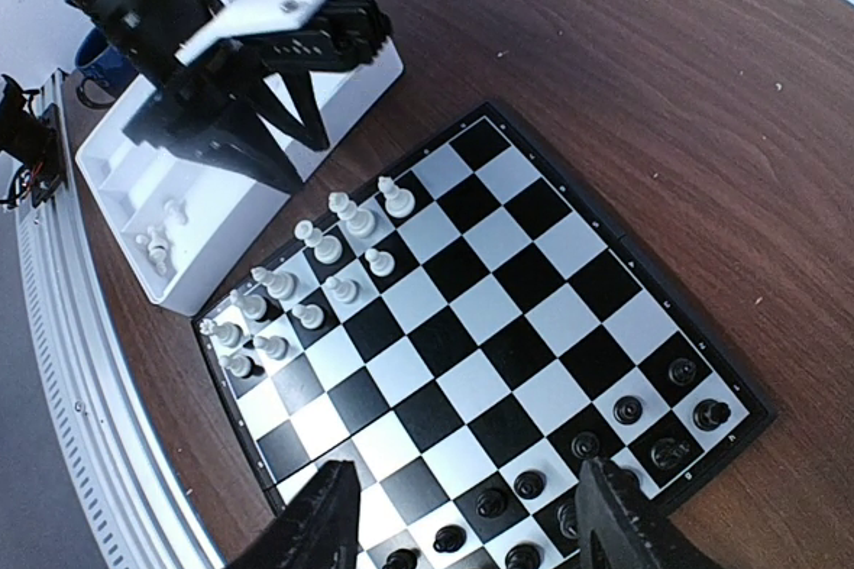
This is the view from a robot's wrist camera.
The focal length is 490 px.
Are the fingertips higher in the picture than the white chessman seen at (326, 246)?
no
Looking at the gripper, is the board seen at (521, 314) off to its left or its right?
right
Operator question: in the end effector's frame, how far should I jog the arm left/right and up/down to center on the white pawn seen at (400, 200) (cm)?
left by 4.2 cm, down by 2.6 cm
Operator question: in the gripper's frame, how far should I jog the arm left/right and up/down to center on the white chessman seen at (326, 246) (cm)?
left by 9.1 cm, down by 5.3 cm
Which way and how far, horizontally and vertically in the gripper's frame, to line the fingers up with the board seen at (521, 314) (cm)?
right by 3.3 cm, down by 7.1 cm
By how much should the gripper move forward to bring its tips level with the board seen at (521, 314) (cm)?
17.1 cm
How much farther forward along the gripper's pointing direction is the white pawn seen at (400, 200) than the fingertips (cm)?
23.6 cm
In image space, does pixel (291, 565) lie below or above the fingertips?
below
